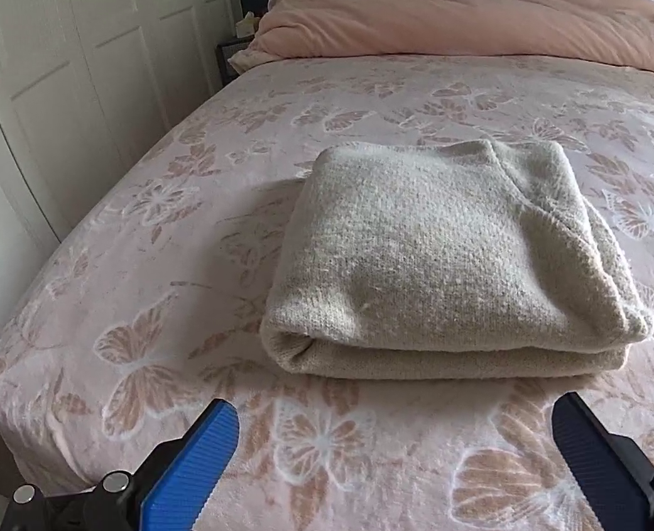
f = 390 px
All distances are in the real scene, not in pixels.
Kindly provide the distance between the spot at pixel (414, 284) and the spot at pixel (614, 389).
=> ~16.7 cm
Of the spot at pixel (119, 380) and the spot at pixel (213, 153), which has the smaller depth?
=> The spot at pixel (119, 380)
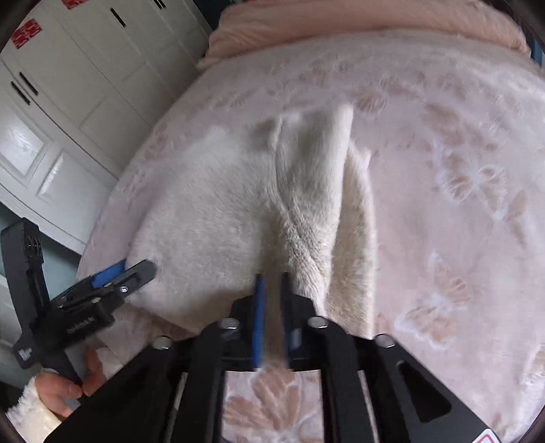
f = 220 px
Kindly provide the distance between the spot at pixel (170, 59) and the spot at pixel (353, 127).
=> ~162.5 cm
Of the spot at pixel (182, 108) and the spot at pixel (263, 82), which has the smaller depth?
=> The spot at pixel (263, 82)
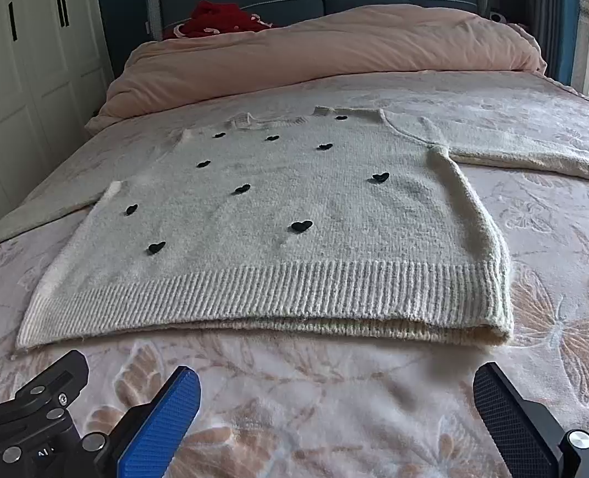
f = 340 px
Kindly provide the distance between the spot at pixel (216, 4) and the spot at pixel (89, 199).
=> ~123.8 cm
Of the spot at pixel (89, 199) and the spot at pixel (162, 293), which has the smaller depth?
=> The spot at pixel (162, 293)
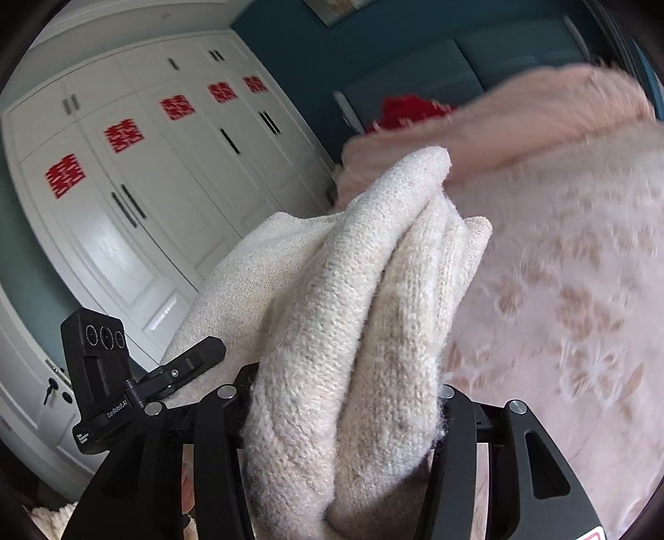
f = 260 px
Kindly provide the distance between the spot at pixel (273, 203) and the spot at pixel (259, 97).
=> ~97.1 cm
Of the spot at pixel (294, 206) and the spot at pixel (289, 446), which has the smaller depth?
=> The spot at pixel (289, 446)
